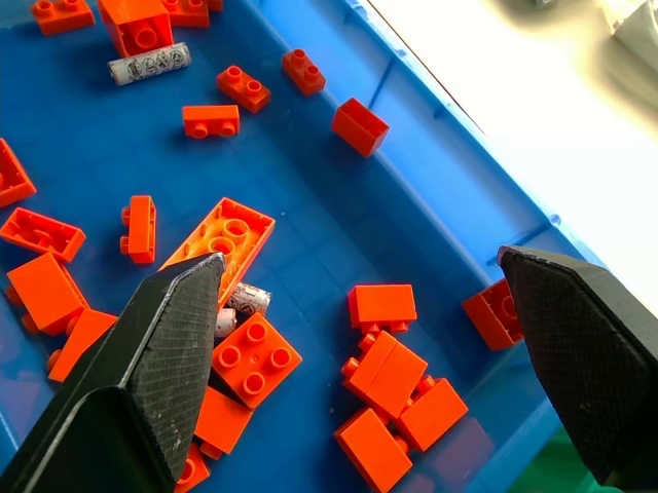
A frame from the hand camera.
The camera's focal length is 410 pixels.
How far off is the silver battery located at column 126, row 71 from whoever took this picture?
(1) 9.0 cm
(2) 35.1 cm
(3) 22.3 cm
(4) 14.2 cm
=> 3
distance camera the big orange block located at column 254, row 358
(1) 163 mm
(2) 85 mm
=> 1
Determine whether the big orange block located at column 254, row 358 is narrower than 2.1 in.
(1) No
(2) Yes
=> 2
